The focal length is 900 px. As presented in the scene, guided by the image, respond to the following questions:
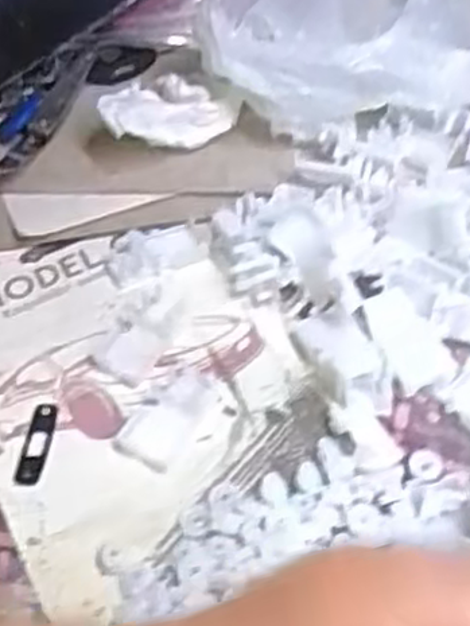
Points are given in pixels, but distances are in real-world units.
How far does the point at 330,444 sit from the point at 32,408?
0.124 metres

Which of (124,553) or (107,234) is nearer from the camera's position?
(124,553)

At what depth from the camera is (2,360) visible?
39.9 centimetres

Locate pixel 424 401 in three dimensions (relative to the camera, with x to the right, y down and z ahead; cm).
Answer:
(7.9, 3.7, 37.2)

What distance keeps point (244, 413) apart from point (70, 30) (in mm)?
244

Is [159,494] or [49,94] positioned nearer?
[159,494]

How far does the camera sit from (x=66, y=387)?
39.1 centimetres

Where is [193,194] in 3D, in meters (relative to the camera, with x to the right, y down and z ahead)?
(-0.021, -0.059, 0.450)

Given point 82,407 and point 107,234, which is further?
point 107,234

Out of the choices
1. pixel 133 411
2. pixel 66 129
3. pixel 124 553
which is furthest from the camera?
pixel 66 129

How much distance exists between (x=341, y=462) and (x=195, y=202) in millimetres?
158

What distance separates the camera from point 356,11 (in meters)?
0.448

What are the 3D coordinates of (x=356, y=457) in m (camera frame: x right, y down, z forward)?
(0.048, 0.057, 0.357)

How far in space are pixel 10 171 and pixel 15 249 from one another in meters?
0.045

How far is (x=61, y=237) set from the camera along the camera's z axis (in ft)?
1.443

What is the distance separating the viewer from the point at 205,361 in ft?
1.292

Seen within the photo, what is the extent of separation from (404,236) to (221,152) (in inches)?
4.78

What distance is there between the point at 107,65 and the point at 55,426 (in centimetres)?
22.7

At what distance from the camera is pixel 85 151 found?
1.566 ft

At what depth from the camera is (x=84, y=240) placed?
0.439 metres

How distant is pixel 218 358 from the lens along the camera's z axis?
0.394 meters

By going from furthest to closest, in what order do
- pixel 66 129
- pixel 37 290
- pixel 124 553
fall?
1. pixel 66 129
2. pixel 37 290
3. pixel 124 553

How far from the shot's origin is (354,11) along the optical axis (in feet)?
1.472
